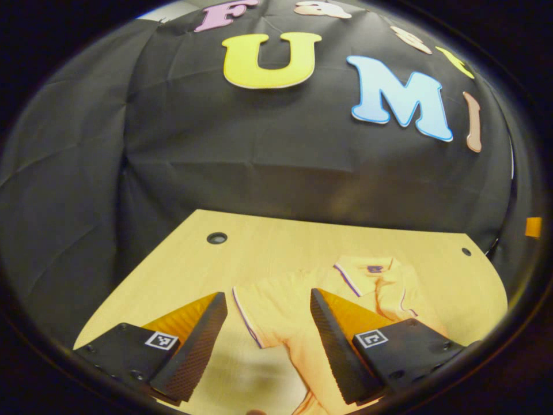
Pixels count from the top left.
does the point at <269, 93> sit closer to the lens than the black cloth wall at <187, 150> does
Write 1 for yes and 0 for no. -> 1
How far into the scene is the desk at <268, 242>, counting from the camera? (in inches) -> 19.0 in.
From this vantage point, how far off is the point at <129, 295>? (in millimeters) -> 241 mm.
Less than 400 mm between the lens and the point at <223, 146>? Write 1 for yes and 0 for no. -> 0
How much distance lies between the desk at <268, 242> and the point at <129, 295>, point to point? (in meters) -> 0.376 m.
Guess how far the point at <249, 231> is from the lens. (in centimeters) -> 53.1 cm.
